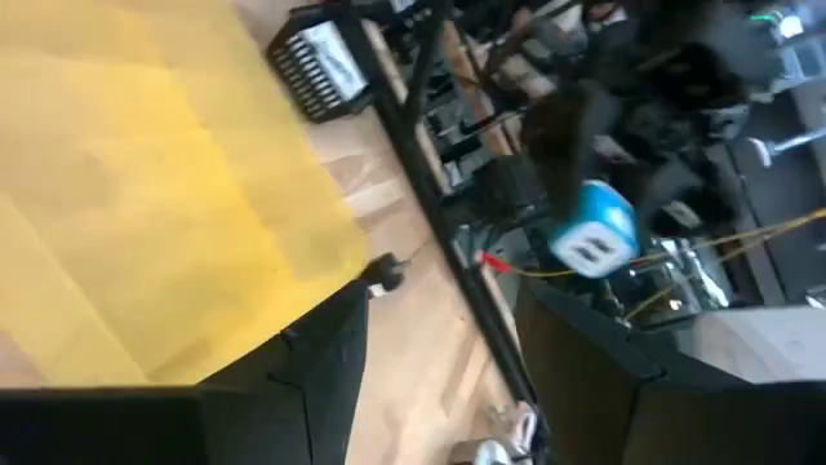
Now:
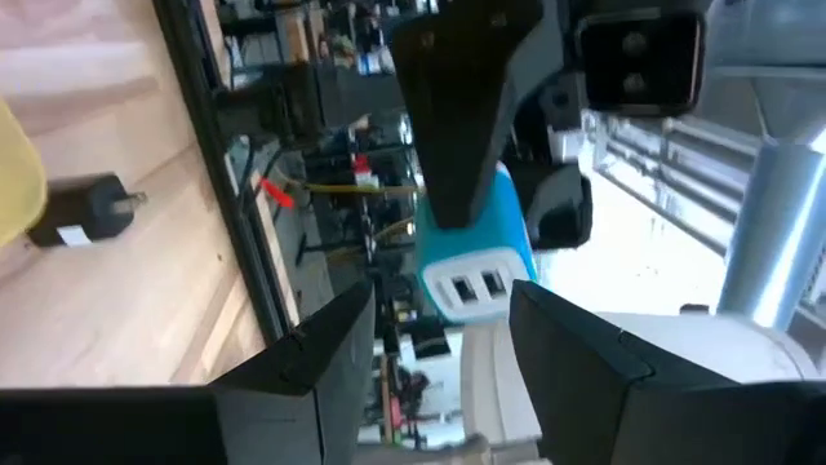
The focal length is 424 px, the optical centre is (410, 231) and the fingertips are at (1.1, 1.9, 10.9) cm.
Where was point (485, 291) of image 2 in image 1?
[601, 252]
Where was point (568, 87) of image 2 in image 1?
[643, 116]
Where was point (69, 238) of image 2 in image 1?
[375, 291]
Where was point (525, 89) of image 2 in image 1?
[599, 132]
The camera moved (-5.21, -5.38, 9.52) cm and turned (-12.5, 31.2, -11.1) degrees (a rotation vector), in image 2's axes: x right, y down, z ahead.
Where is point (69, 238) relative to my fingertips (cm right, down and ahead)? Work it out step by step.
In image 1: (375, 291)
Lens distortion: small
Without the rotation = (375, 291) rotated by (12.5, -31.2, 11.1) degrees = (100, 163)
Shift in y = 163 - 238 = -75 px
Pixels from centre = 163 - 231 = -68 px
Depth = (focal length × move down - pixels from centre × move ahead) / shift = (424 × (-5.38) - (-68) × 9.52) / (-75) = (-2281.12 - (-647.36)) / (-75) = -1633.76 / (-75) = 21.8 cm
Right of the camera ≈ -17.9 cm
Down from the camera ≈ 0.4 cm
Offset = (right, down, depth) - fingertips = (-17.9, 0.4, 21.8) - (1.1, 1.9, 10.9) = (-19.0, -1.5, 10.9) cm
If I closed now, would that point be between the fingertips? no
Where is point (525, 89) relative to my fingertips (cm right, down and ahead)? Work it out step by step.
In image 1: (599, 132)
Lens distortion: small
Without the rotation = (599, 132) rotated by (12.5, -31.2, 11.1) degrees = (385, 57)
Shift in x = 385 - 525 = -140 px
Pixels from centre = 385 - 410 = -25 px
Depth = (focal length × move right - pixels from centre × move ahead) / shift = (424 × (-5.21) - (-25) × 9.52) / (-140) = (-2209.04 - (-238)) / (-140) = -1971.04 / (-140) = 14.1 cm
Right of the camera = (x - centre x) × depth / focal length = (525 - 410) × 14.1 / 424 = 3.8 cm
Down from the camera = (y - centre y) × depth / focal length = (89 - 231) × 14.1 / 424 = -4.7 cm
Offset = (right, down, depth) - fingertips = (3.8, -4.7, 14.1) - (1.1, 1.9, 10.9) = (2.7, -6.6, 3.2) cm
If I closed now, would that point be between the fingertips? no
